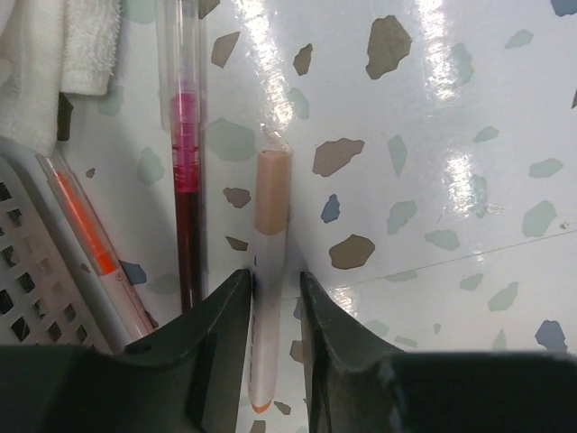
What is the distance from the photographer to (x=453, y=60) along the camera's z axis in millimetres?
119

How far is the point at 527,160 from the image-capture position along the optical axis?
0.128 meters

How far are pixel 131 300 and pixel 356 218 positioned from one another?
0.105 meters

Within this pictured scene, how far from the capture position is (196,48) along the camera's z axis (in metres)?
0.124

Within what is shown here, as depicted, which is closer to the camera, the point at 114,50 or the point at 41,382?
the point at 41,382

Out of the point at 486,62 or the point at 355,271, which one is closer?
the point at 486,62

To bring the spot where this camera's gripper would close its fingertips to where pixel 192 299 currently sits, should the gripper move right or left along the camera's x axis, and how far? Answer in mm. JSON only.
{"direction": "left", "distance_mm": 36}

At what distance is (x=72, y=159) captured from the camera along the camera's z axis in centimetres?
14.1

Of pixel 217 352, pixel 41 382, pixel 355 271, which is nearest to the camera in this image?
pixel 41 382

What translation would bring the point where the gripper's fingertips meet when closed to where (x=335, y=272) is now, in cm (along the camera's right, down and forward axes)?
(2.6, -0.2, 0.1)

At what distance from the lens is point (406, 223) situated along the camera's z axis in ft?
0.459

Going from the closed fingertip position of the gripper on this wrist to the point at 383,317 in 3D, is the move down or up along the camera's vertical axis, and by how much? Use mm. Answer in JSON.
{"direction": "down", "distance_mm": 19}

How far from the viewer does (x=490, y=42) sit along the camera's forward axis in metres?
0.116

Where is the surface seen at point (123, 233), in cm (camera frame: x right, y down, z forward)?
(-7.4, 0.6, 15.1)

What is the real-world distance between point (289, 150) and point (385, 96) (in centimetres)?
3.9

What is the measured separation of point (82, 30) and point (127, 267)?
0.308 ft

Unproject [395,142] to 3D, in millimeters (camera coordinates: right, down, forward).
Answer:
(37, -29, 130)

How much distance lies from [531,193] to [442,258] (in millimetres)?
41

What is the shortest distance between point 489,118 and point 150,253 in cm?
14.5

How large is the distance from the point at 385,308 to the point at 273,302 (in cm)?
4.9

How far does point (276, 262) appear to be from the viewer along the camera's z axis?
14.3cm

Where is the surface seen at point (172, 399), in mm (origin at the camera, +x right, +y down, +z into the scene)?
(-18, 27, 53)

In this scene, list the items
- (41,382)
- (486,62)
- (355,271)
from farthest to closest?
(355,271) > (486,62) > (41,382)

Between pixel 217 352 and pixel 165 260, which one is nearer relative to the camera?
pixel 217 352

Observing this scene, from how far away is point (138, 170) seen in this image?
14.1cm

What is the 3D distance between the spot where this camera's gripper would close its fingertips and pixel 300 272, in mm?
11

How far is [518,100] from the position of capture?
12.2cm
